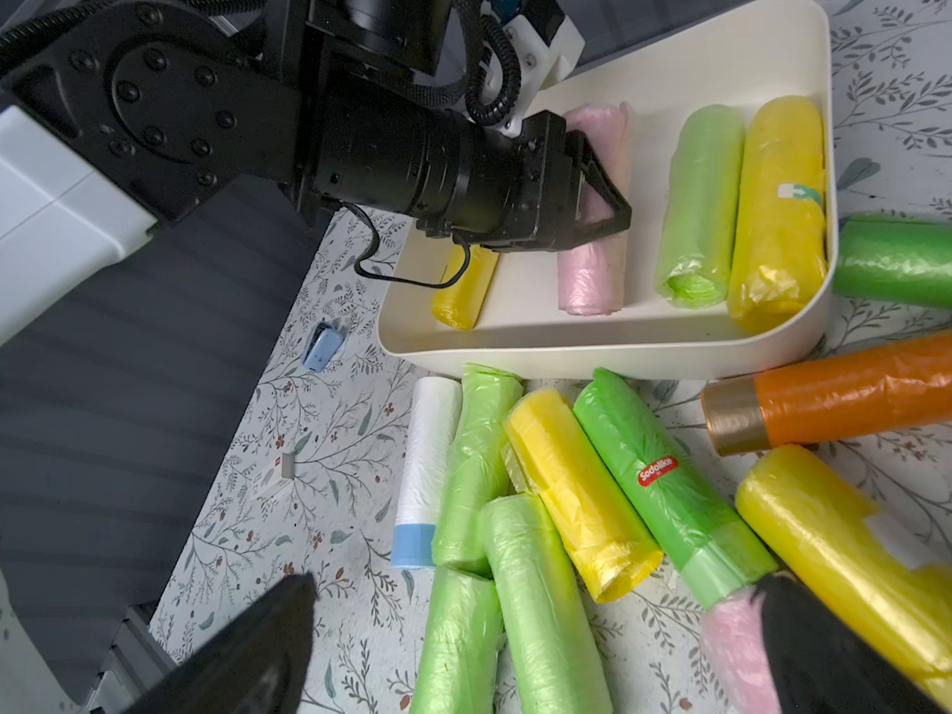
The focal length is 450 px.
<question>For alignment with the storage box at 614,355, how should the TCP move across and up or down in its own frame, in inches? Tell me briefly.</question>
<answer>You'd move 1.8in to the right and 1.8in down.</answer>
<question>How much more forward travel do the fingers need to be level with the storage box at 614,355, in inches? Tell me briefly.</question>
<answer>About 7.6in.</answer>
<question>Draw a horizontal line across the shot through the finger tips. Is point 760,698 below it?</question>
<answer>Yes.</answer>
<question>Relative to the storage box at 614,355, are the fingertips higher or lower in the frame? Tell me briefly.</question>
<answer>The fingertips are lower in the frame.</answer>
